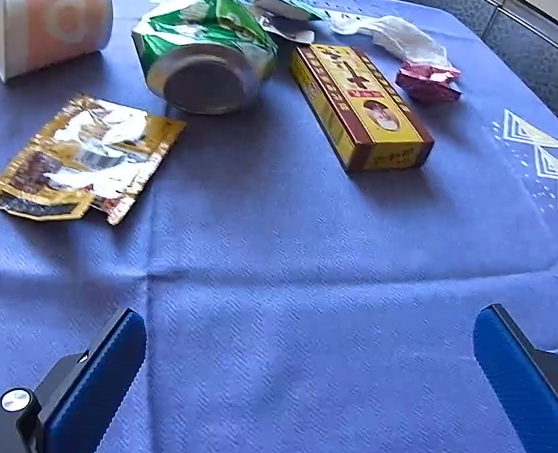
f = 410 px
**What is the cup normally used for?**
It is normally used for holding drinks.

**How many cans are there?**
One can

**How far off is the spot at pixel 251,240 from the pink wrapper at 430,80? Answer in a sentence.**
I get 20.9 centimetres.

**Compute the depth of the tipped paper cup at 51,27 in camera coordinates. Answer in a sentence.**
It's about 22.3 centimetres away.

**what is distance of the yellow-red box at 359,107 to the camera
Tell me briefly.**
Depth: 25.3 centimetres.

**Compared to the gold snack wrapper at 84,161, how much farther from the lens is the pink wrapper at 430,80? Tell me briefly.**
Roughly 9.8 centimetres.

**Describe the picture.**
A gripper with two blue-padded fingers is over a blue cloth scattered with a crushed green can, a paper cup, a small yellow and red box, and several torn or crumpled wrappers.

